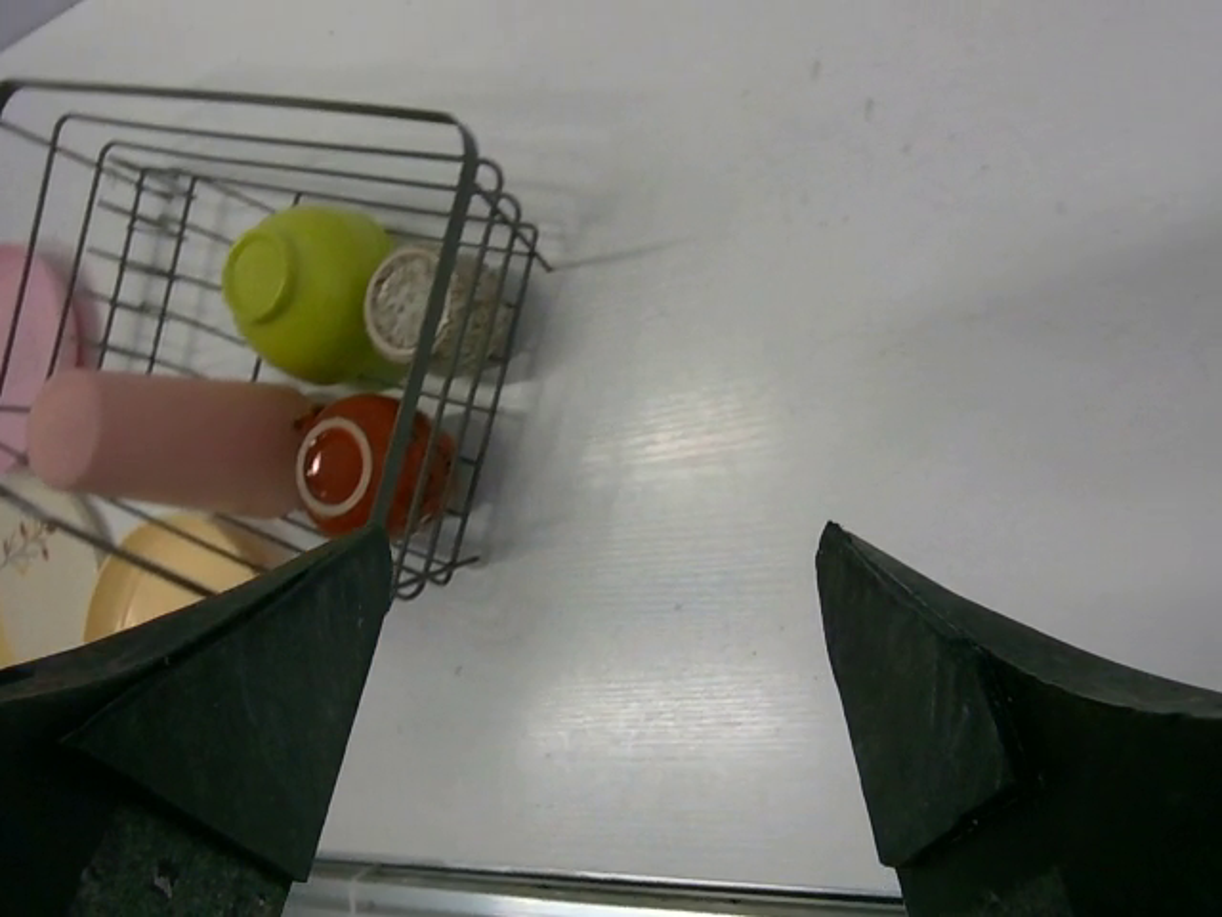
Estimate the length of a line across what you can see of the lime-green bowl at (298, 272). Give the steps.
Real size: about 10.1 cm
Edges: (302, 206), (316, 383)
Apparent size = sqrt((316 - 302)^2 + (383 - 206)^2) = 178 px
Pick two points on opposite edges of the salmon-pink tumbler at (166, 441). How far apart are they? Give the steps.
Real size: about 6.8 cm
Edges: (158, 503), (175, 377)
Apparent size = sqrt((175 - 158)^2 + (503 - 377)^2) = 127 px
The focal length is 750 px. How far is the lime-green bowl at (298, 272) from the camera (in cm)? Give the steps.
Depth = focal length * real size / apparent size = 750 * 10.1 / 178 = 42.6 cm
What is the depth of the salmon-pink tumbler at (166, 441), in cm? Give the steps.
Depth = focal length * real size / apparent size = 750 * 6.8 / 127 = 40.2 cm
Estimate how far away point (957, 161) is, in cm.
34.7
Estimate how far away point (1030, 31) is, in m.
0.337
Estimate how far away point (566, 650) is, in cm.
41.5
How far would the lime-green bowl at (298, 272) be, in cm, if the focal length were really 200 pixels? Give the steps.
Depth = focal length * real size / apparent size = 200 * 10.1 / 178 = 11.3 cm
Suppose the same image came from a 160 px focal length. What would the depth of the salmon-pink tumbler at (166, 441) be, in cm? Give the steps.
Depth = focal length * real size / apparent size = 160 * 6.8 / 127 = 8.6 cm
